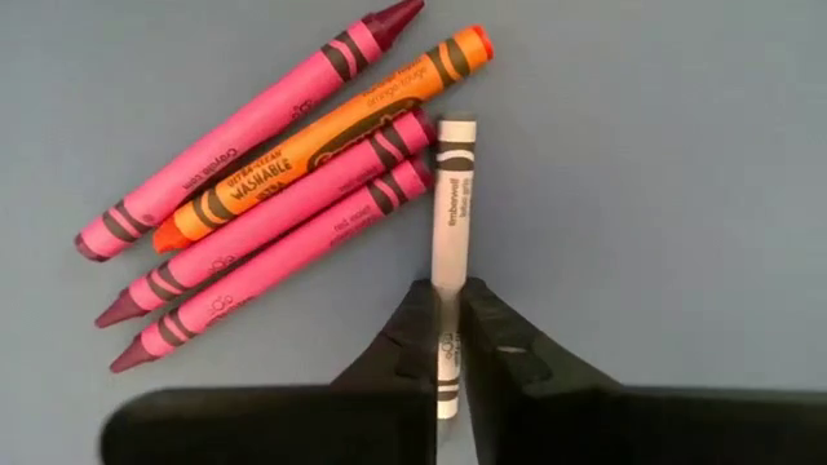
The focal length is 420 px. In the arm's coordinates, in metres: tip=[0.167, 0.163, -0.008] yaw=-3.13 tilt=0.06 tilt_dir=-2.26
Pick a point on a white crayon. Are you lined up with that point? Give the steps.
White crayon: pixel (451, 221)
Where the gripper would land: (451, 302)
Offset right in the image ≈ -0.001 m
Offset up in the image ≈ 0.023 m
Image right, in the arm's axes = (cos(yaw), sin(yaw)) = (cos(-3.13), sin(-3.13)) = (-1.000, -0.012)
Image up, in the arm's axes = (-sin(yaw), cos(yaw)) = (0.012, -1.000)
Move = offset right × image right + offset up × image up = -0.001 × (-1.000, -0.012) + 0.023 × (0.012, -1.000) = (0.001, -0.023) m
Target = tip + move = (0.167, 0.163) + (0.001, -0.023) = (0.168, 0.140) m
Length of the move = √(0.001² + (-0.023)²) = 0.023 m
Lined up (within 0.02 m)? 0.023 ≥ 0.02, so no
